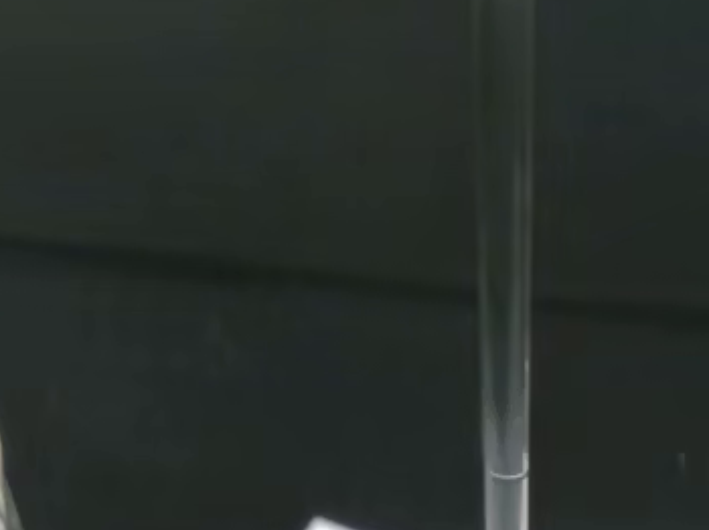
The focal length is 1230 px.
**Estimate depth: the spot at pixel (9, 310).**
50.2 cm

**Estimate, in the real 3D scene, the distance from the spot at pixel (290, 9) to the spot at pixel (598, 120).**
20.2 cm

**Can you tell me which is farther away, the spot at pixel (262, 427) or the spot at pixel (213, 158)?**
the spot at pixel (213, 158)

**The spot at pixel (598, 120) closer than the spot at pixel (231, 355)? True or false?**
false

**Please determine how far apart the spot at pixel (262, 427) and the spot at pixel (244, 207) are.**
13.7 cm

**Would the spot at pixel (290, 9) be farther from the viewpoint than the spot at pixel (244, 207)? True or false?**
true

